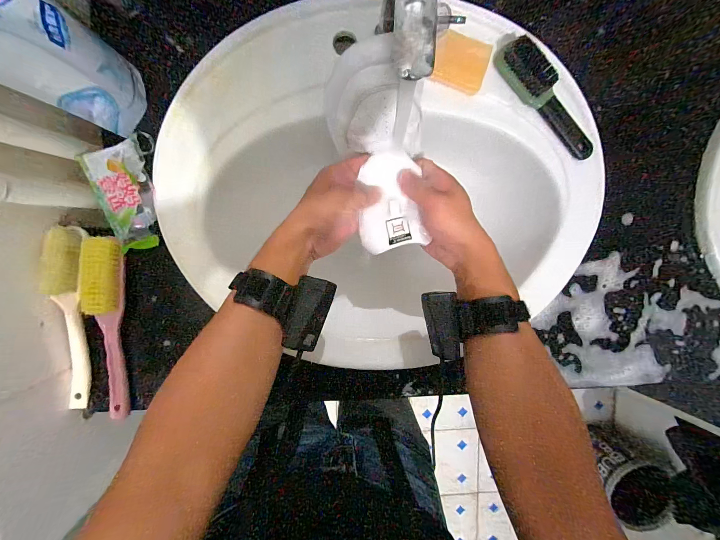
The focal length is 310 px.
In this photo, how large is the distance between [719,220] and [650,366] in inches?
8.48

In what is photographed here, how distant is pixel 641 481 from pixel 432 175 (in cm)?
139.2

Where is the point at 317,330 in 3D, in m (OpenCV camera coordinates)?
(-0.041, 0.057, 0.291)

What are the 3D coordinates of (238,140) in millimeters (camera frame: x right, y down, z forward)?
(-144, -153, 364)

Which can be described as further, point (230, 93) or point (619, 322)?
point (619, 322)

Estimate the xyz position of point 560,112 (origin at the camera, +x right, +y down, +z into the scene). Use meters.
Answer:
(0.246, -0.193, 0.375)

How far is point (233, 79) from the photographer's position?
1.139ft

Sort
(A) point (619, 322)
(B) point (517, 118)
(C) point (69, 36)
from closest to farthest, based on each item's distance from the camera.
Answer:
(C) point (69, 36)
(B) point (517, 118)
(A) point (619, 322)

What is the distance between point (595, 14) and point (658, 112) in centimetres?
16.2

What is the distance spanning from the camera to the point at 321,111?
0.368m

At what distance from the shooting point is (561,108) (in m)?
0.373

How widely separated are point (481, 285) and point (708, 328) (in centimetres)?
40.0

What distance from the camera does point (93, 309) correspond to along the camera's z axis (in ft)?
1.166

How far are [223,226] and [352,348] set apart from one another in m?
0.226

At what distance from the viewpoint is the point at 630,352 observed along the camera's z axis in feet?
1.431

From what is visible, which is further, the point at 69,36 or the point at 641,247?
the point at 641,247

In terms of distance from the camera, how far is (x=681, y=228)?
420mm

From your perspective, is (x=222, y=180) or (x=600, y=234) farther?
(x=600, y=234)

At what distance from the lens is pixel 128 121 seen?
34.0 centimetres

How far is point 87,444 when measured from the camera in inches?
15.06

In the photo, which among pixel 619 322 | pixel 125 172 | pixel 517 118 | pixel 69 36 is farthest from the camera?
pixel 619 322

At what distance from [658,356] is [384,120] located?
1.664ft

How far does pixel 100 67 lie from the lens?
11.31 inches
